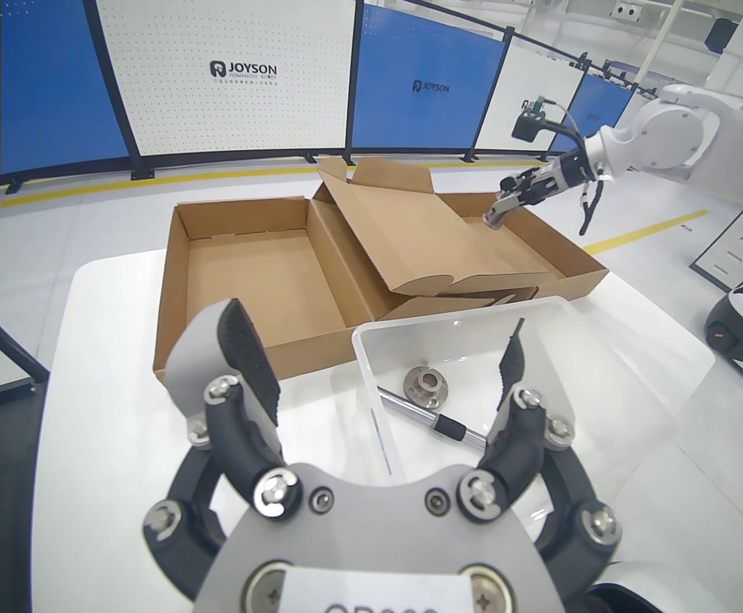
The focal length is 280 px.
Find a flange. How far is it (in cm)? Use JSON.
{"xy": [428, 383], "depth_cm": 34.7}
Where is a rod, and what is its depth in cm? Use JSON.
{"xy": [432, 419], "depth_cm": 32.4}
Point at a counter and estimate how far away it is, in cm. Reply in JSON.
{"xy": [104, 435], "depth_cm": 28.1}
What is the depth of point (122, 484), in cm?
25.4
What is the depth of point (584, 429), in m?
0.348
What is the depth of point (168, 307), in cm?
33.3
